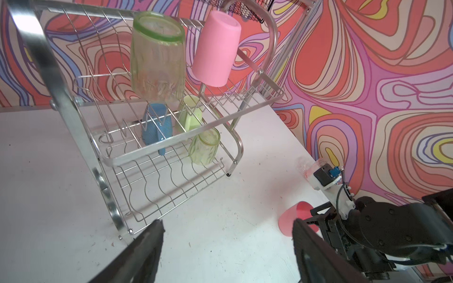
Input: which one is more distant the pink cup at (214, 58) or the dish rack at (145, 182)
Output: The dish rack
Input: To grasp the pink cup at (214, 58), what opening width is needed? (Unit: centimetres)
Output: ~7.0 cm
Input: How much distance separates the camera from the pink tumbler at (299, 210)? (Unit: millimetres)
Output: ~456 mm
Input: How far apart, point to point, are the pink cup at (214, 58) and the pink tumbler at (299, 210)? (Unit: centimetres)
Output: ~43.6 cm
